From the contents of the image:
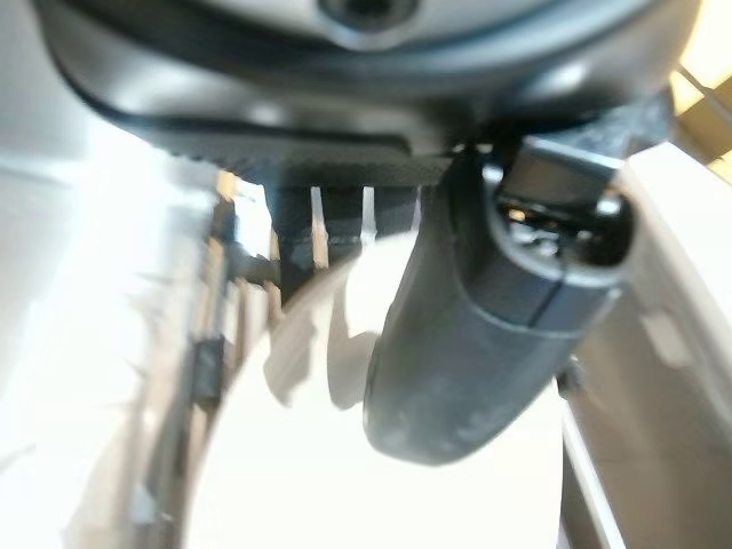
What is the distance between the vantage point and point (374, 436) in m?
0.094

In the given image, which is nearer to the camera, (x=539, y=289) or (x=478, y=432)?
(x=539, y=289)

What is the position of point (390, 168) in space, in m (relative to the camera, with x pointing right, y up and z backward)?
(0.001, 0.024, -0.067)

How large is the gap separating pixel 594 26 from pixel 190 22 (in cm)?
4.7

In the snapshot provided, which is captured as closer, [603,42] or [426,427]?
[603,42]

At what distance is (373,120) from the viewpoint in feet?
0.162

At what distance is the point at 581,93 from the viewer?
44 millimetres

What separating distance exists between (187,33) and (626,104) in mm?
56

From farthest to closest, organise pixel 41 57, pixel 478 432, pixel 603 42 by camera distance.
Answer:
1. pixel 41 57
2. pixel 478 432
3. pixel 603 42

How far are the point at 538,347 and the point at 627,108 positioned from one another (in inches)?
1.37

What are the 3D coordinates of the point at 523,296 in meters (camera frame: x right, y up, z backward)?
(0.020, -0.001, -0.049)

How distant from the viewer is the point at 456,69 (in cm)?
4.3

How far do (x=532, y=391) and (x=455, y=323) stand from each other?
0.022 metres

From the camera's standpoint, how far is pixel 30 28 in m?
0.223

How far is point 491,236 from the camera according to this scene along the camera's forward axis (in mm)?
49

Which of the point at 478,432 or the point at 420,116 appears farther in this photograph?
the point at 478,432

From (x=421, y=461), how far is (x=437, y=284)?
0.057m

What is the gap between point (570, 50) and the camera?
41 millimetres

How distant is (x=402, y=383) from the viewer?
74 mm

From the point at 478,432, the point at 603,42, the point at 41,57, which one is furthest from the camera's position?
the point at 41,57

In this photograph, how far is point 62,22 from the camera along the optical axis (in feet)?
0.137

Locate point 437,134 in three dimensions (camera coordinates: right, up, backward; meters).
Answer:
(0.008, 0.023, -0.052)

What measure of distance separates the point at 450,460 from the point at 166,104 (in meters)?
0.092
